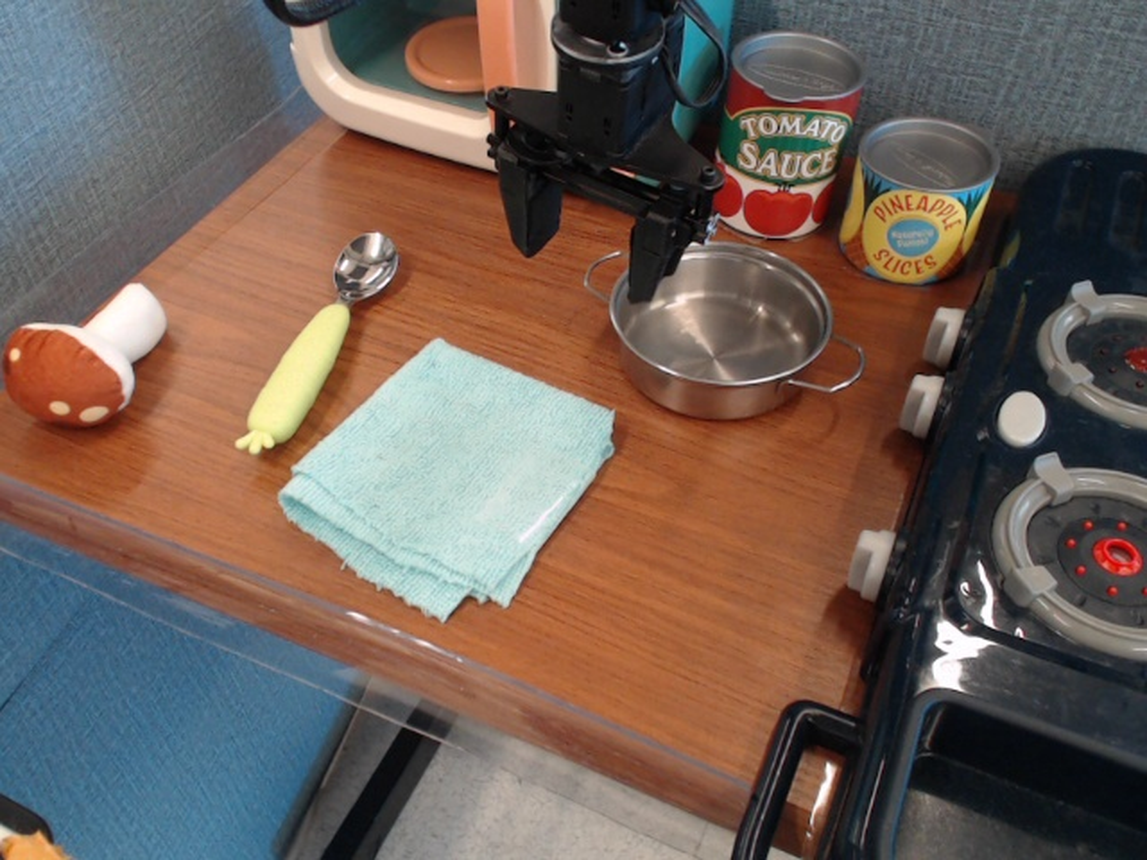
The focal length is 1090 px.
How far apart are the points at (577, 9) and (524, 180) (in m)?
0.082
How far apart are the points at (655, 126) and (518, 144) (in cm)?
5.5
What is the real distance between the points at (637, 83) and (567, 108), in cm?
2.9
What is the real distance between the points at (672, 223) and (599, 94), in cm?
5.5
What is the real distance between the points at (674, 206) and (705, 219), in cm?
1.3
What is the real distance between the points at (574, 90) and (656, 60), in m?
0.032
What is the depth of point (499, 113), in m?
0.433
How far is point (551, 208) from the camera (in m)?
0.464
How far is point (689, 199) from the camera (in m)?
0.413
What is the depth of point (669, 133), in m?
0.417
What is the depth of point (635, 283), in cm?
44.1
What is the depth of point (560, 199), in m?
0.468
